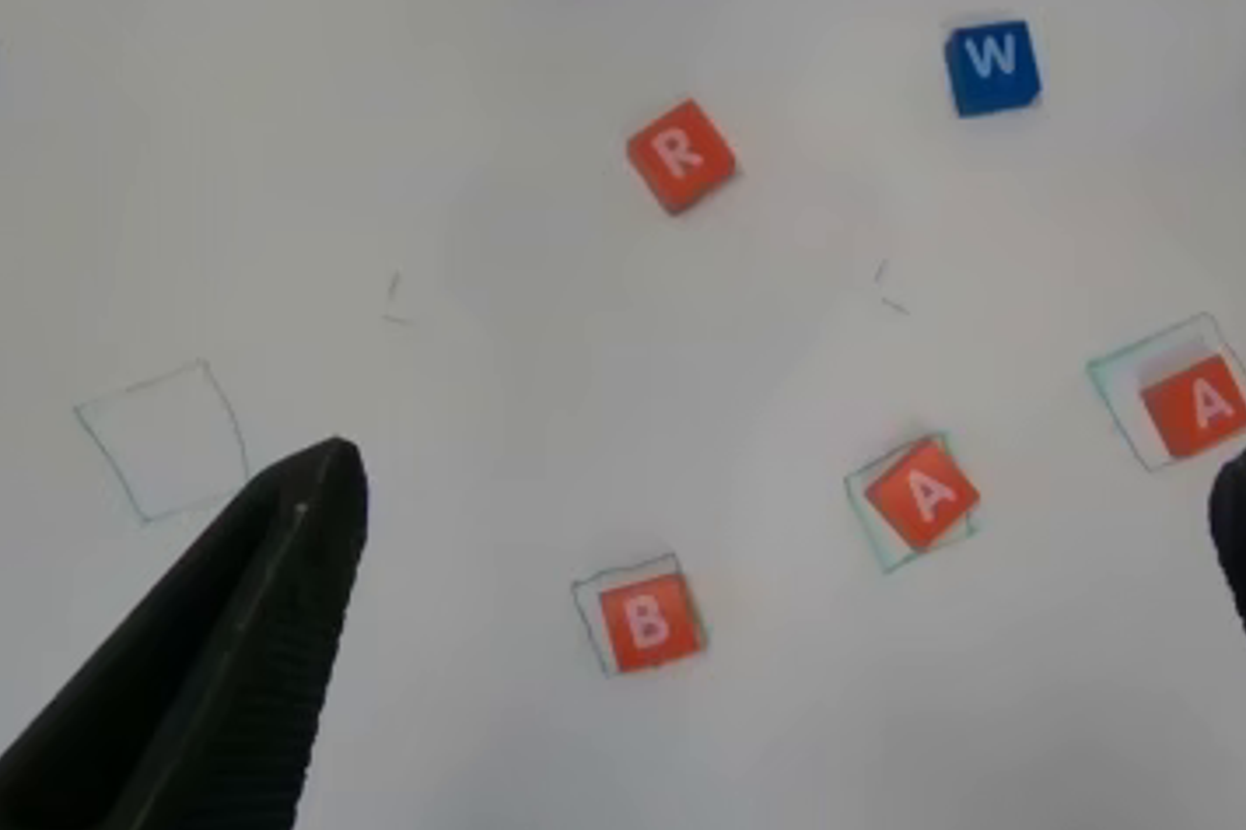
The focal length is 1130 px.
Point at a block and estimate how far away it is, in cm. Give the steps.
Pixel: (988, 50)
Endpoints: (983, 25), (1001, 110)
Size in pixels = sqrt((1001 - 983)^2 + (110 - 25)^2) = 87 px
Real size: about 3.3 cm
Depth = focal length * real size / size in pixels = 1130 * 3.3 / 87 = 42.9 cm
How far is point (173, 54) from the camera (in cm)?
42.5
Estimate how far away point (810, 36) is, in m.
0.446
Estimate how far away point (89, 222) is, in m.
0.417
